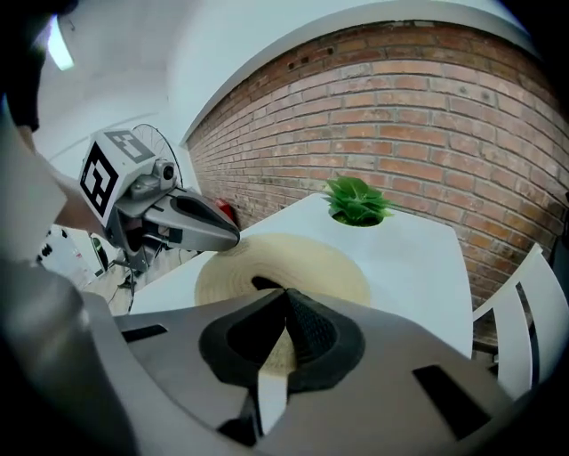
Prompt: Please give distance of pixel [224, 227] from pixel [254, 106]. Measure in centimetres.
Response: About 88.6 cm, straight-line.

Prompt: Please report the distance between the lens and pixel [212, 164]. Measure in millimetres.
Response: Pixel [212, 164] sits about 1431 mm away.

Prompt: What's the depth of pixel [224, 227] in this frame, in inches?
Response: Its depth is about 6.0 in.

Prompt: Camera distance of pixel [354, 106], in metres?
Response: It's about 0.372 m away.

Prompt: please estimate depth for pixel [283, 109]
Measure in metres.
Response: I'd say 0.564 m.

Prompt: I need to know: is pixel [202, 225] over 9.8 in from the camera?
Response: No.

